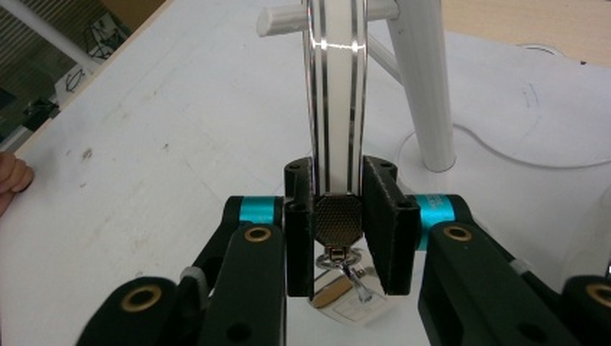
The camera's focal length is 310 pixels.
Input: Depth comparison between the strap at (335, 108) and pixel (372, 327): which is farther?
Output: pixel (372, 327)
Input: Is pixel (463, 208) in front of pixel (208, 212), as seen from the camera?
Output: Yes.
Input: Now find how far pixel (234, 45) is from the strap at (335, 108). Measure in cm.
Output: 35.6
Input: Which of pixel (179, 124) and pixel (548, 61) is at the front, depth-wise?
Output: pixel (548, 61)
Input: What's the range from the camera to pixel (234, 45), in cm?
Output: 39.8
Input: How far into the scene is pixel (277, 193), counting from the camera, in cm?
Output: 26.3
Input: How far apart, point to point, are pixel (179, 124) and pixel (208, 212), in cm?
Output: 13.8
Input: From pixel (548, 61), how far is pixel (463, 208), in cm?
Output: 20.4
